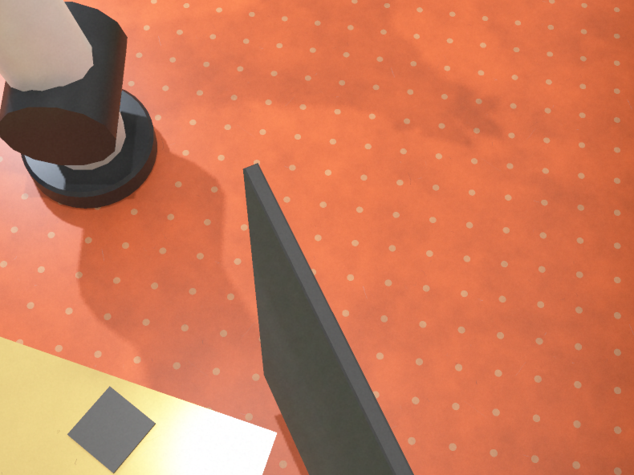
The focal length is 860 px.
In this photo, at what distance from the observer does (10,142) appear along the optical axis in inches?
32.73

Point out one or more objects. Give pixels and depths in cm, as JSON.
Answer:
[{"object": "tile", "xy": [111, 429], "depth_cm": 83.9}]

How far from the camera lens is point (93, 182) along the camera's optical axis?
35.94 inches

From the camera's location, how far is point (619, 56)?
3.420ft

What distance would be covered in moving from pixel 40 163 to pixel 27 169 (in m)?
0.015

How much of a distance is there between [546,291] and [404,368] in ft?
0.579

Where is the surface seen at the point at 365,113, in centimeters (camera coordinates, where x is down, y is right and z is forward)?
(-14.3, 5.6, 99.9)

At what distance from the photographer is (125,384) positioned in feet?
2.824

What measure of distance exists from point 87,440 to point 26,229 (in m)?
0.243

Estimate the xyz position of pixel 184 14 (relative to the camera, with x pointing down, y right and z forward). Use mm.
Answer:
(-271, -161, 1049)

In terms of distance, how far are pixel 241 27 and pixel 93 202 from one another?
0.946ft

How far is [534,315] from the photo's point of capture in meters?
0.904

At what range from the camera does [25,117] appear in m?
0.790

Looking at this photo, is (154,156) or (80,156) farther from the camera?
(154,156)

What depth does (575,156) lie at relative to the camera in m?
0.984

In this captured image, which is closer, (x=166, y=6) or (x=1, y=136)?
(x=1, y=136)

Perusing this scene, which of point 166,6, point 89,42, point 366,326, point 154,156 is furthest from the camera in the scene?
point 166,6

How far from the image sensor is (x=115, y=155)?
3.038ft
